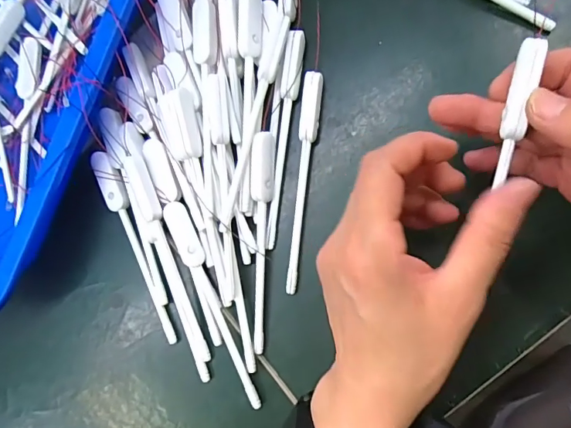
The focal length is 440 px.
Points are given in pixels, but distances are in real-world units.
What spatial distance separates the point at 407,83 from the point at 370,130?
40mm

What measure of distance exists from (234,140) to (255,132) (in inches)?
0.58

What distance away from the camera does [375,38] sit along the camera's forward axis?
0.948 feet

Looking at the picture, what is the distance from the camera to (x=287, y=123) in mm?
297

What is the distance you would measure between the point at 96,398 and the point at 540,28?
386mm

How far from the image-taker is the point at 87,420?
1.061 ft

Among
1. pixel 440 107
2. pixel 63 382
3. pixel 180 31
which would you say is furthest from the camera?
pixel 63 382

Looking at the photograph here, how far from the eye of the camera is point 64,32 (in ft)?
1.069

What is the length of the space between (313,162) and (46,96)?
0.669 feet

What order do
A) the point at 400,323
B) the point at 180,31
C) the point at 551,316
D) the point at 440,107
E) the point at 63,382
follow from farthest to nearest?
the point at 63,382, the point at 180,31, the point at 551,316, the point at 440,107, the point at 400,323

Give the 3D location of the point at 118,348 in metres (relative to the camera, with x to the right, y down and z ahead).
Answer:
(-0.116, 0.093, 0.314)

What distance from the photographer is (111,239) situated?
32.1 cm

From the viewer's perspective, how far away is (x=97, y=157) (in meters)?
0.324

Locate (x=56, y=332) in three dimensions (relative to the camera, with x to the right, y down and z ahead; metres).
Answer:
(-0.167, 0.087, 0.333)

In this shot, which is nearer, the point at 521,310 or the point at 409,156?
the point at 409,156

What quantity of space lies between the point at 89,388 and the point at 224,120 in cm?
21.2

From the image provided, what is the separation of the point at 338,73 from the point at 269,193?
0.094m

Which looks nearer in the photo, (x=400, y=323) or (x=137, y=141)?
(x=400, y=323)

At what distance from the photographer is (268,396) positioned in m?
0.293

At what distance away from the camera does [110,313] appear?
32.0cm

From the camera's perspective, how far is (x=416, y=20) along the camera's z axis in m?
0.284

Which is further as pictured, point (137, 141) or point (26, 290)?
point (26, 290)

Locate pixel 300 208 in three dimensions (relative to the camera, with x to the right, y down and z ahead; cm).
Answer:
(1.0, -0.3, 29.3)
